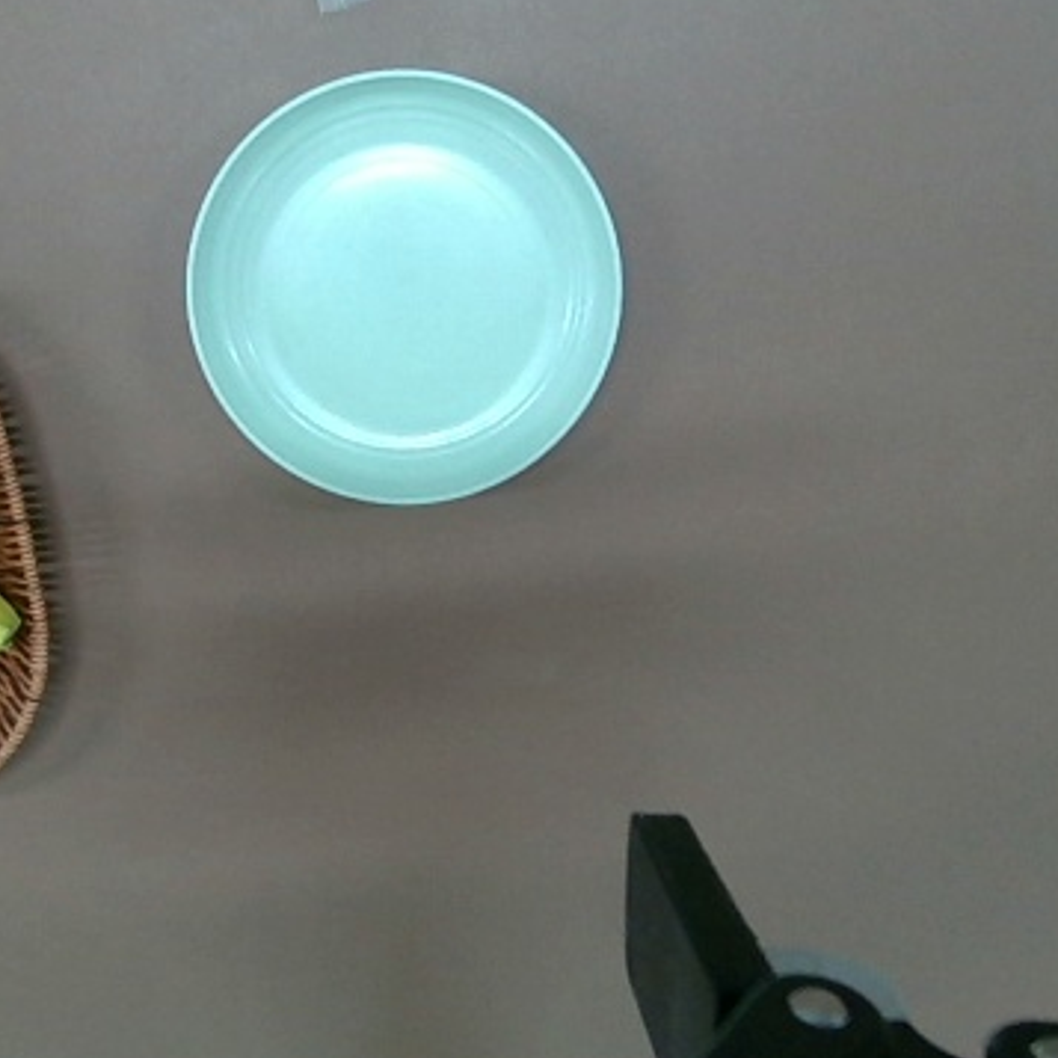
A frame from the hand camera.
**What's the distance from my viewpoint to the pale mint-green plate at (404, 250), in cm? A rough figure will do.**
approx. 54 centimeters

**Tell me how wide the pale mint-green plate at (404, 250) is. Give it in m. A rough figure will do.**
approx. 0.20 meters

